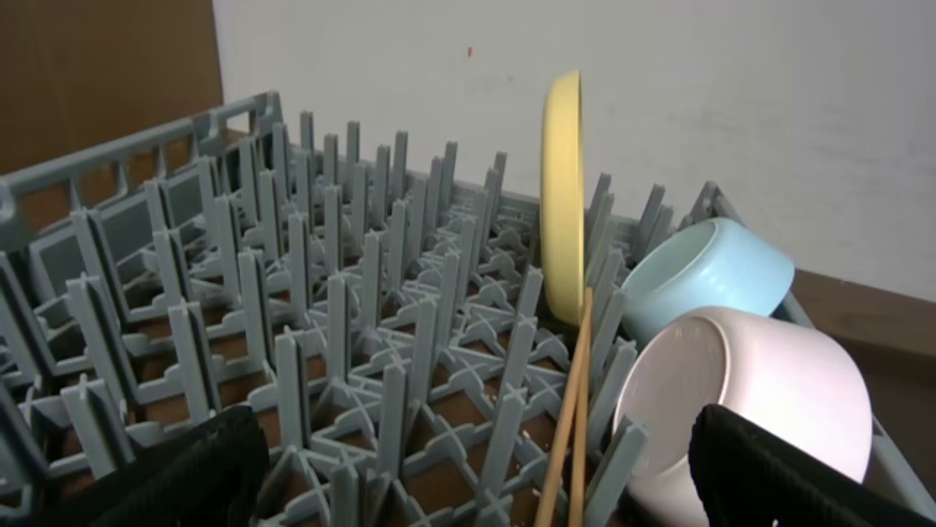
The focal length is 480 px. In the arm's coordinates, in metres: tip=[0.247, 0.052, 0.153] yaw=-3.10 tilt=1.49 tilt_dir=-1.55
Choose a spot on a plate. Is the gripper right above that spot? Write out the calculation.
Plate: pixel (563, 192)
Spot straight below the gripper: below the image
Error right in the image: about 0.059 m
Error up in the image: about 0.196 m
Image right, in the arm's axes = (cos(yaw), sin(yaw)) = (cos(-3.10), sin(-3.10)) = (-0.999, -0.042)
Image up, in the arm's axes = (-sin(yaw), cos(yaw)) = (0.042, -0.999)
Move = error right * image right + error up * image up = 0.059 * (-0.999, -0.042) + 0.196 * (0.042, -0.999) = (-0.051, -0.198) m
Goal = tip + move = (0.247, 0.052) + (-0.051, -0.198) = (0.196, -0.146) m
Distance to move = sqrt((-0.051)^2 + (-0.198)^2) = 0.204 m
Lined up (within 0.02 m)? 0.204 >= 0.02, so no
